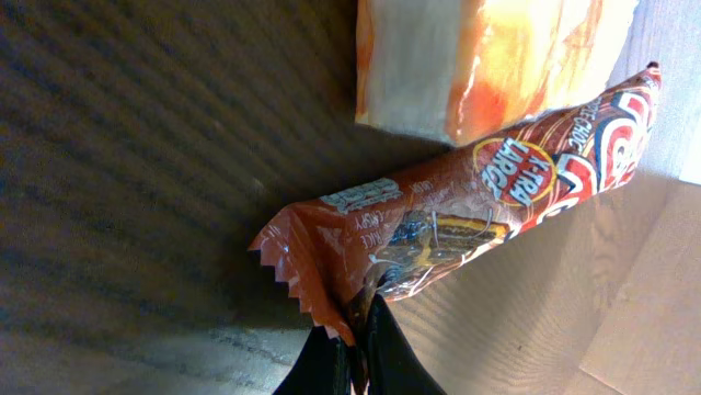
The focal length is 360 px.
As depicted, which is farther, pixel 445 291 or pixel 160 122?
pixel 445 291

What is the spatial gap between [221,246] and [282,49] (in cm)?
3.8

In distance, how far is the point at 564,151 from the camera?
10.8 cm

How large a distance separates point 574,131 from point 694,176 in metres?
0.787

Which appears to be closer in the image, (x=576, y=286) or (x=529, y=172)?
(x=529, y=172)

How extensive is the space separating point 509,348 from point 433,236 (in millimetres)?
204

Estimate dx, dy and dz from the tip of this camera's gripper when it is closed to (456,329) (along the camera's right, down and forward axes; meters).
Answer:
(0.051, 0.028, 0.071)

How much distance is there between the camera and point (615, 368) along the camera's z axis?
0.603 m

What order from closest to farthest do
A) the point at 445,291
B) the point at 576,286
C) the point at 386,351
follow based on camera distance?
the point at 386,351 → the point at 445,291 → the point at 576,286

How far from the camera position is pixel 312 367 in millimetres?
62

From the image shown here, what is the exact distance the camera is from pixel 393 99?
0.199 ft

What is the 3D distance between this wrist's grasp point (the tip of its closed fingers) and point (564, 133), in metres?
0.087

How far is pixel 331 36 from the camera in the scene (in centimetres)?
6.8

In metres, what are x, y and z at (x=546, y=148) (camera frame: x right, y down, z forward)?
(0.060, -0.014, 0.107)

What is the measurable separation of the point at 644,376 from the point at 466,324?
0.640 m

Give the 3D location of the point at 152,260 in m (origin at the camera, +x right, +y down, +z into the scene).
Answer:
(-0.033, 0.011, 0.061)

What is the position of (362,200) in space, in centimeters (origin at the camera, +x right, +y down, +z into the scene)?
(0.3, 0.1, 8.1)

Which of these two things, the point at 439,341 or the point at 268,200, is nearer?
the point at 268,200

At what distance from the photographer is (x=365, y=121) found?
2.69 inches

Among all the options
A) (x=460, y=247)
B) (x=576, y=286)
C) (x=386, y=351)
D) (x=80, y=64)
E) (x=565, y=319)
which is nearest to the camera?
(x=80, y=64)

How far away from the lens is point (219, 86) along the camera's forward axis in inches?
2.29

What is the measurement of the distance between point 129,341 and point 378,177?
62 millimetres

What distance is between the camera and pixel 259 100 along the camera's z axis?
6.3 cm

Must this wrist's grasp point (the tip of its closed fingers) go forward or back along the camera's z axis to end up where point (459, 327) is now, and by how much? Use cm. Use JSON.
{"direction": "forward", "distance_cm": 7.3}

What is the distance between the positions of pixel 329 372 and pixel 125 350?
0.121 ft

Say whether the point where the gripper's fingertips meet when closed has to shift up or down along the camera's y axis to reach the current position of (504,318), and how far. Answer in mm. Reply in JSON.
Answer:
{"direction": "down", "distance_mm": 40}

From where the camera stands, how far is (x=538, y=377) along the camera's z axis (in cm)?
37.8
